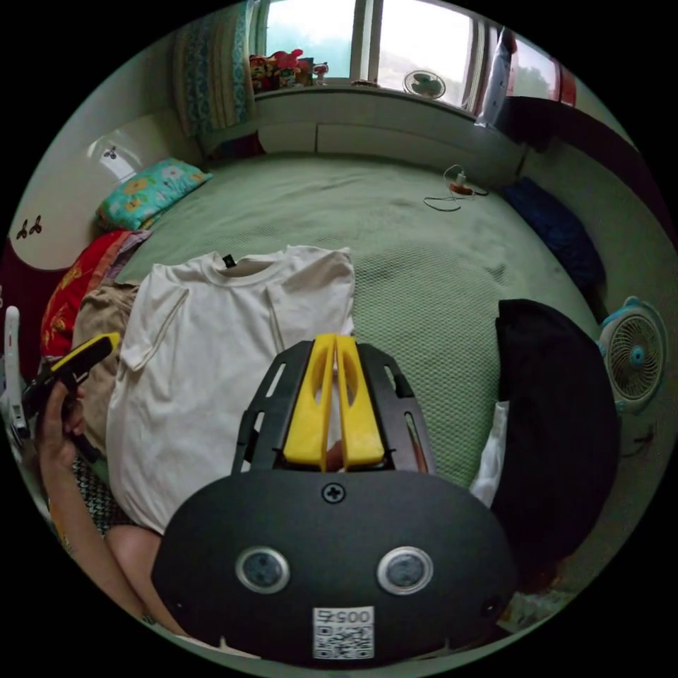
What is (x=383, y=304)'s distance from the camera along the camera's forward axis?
329 mm

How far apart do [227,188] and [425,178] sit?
0.95 metres

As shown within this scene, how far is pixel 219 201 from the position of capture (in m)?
0.55

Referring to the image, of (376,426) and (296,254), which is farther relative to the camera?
(296,254)

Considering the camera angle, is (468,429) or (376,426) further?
(468,429)

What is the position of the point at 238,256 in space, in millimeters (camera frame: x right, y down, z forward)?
(-227, -193, 376)

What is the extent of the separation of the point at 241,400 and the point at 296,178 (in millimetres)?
865

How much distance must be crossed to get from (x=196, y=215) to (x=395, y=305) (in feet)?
2.49

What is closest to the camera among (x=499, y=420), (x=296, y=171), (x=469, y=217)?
(x=499, y=420)

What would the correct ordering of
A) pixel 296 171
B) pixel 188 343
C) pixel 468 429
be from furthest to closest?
1. pixel 296 171
2. pixel 188 343
3. pixel 468 429

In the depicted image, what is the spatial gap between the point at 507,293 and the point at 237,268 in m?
0.59

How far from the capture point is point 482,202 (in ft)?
2.17

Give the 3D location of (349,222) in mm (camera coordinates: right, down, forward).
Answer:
(23, -313, 453)

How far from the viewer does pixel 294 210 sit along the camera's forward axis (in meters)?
0.48

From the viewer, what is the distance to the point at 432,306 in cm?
32.7

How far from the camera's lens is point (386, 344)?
11.48 inches

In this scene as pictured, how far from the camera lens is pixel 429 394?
10.08 inches

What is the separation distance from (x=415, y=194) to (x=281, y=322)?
2.392 ft

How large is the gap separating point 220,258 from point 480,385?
1.846 ft

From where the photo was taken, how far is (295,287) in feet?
1.09

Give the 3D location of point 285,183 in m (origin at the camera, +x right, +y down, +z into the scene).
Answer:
(-0.216, -0.623, 0.601)

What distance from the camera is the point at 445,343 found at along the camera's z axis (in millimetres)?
291

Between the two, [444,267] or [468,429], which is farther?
[444,267]
